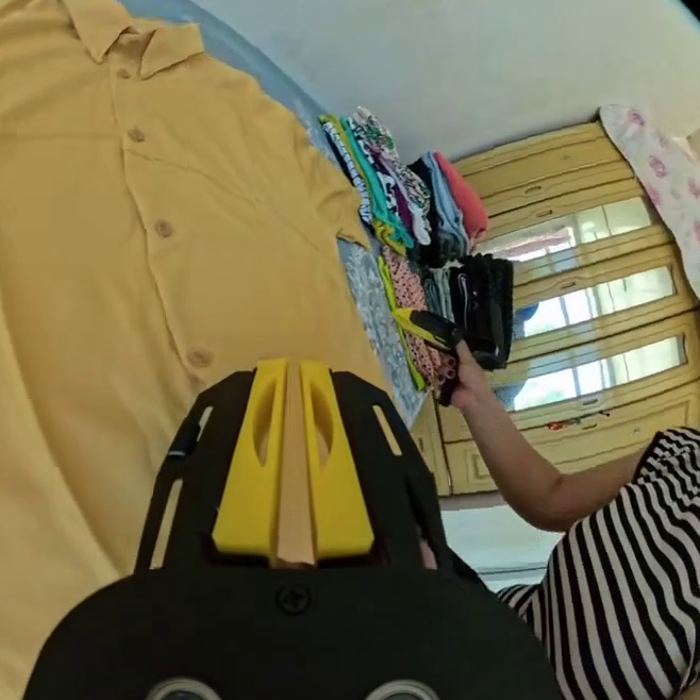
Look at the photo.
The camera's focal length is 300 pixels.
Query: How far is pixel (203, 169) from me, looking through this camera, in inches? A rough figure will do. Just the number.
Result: 11
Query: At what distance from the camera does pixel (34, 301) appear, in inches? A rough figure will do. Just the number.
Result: 4
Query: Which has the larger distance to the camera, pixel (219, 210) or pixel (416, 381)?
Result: pixel (416, 381)
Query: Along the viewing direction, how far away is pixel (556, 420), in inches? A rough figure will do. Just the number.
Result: 63
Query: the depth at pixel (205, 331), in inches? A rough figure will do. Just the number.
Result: 9
